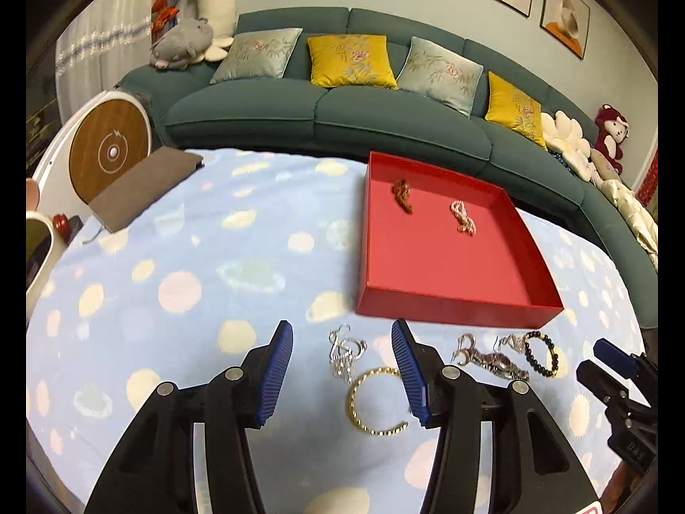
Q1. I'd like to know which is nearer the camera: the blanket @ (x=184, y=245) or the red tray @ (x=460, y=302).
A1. the red tray

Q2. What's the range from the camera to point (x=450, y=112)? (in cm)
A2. 86.1 centimetres

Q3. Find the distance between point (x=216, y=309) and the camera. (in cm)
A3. 20.3 centimetres

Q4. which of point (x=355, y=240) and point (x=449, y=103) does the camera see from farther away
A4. point (x=449, y=103)

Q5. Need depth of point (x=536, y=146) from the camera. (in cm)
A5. 86.4 centimetres

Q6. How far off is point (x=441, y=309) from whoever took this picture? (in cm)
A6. 19.8 centimetres

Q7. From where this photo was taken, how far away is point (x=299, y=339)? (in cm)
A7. 19.9 centimetres

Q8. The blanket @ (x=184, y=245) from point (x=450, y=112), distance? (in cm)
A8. 112.4 centimetres

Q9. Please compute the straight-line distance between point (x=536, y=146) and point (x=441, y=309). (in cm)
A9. 131.5 centimetres

